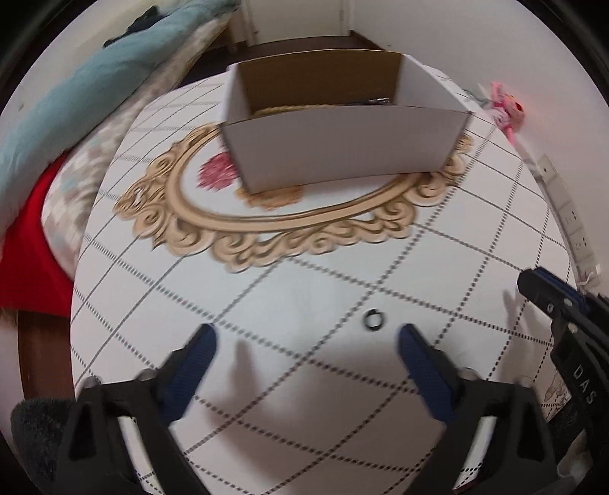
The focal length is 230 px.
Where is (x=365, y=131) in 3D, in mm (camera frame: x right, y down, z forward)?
(38, -82, 132)

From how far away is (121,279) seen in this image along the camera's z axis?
15.7 centimetres

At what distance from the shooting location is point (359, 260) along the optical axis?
0.151 metres

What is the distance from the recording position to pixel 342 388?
123 millimetres

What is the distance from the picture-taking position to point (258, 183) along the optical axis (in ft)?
0.545

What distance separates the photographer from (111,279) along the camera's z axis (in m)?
0.158

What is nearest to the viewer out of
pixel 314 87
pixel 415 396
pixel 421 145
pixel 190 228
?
pixel 415 396

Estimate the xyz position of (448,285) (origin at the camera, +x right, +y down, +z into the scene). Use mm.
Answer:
(99, 19, 140)

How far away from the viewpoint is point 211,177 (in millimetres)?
188

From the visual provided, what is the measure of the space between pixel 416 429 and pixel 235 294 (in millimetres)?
151

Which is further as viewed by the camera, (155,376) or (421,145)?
(421,145)

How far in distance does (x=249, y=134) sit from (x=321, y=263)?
93mm

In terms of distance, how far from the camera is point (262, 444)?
11.0cm

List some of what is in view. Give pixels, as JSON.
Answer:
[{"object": "dark ring", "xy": [373, 318]}]

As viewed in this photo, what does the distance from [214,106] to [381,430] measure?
36.5 cm

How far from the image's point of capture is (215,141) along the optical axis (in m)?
0.208

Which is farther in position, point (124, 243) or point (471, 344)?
point (124, 243)

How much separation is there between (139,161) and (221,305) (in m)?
0.221
